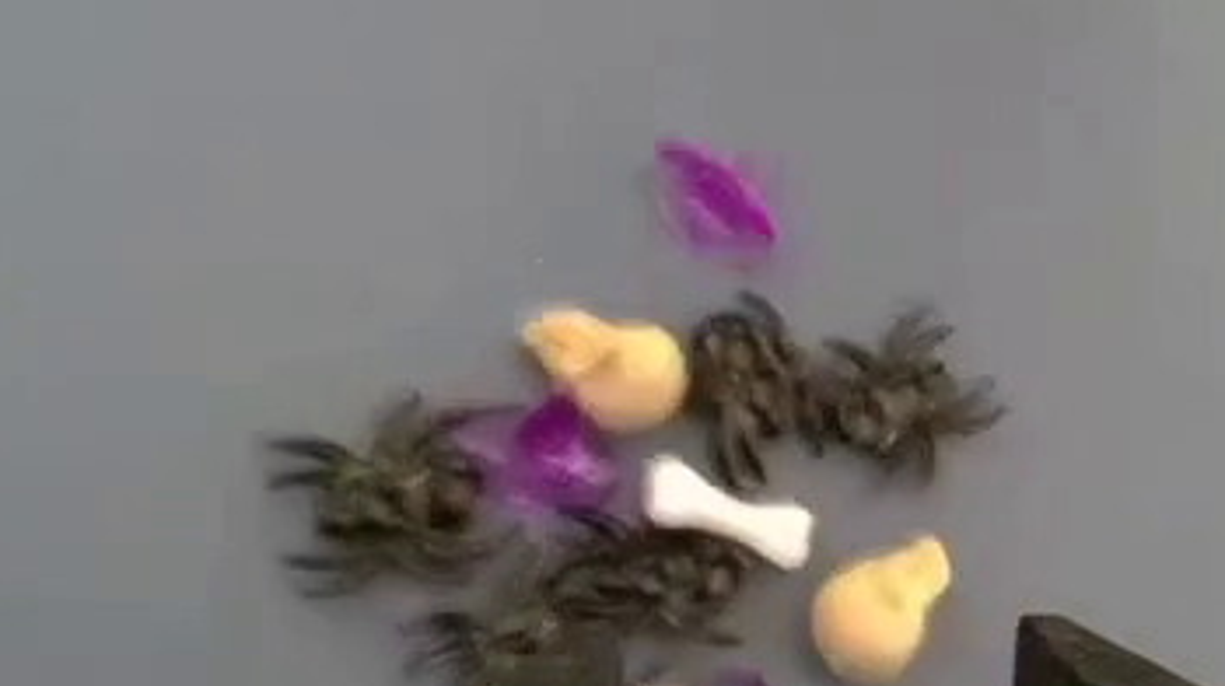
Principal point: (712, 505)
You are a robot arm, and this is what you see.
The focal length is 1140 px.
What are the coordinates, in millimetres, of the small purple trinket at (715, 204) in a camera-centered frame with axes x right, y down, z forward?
(1, -47, 181)
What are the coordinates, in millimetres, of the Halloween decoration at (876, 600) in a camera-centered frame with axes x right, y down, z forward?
(23, 14, 157)
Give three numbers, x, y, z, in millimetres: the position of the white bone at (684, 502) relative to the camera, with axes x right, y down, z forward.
(-4, 0, 160)
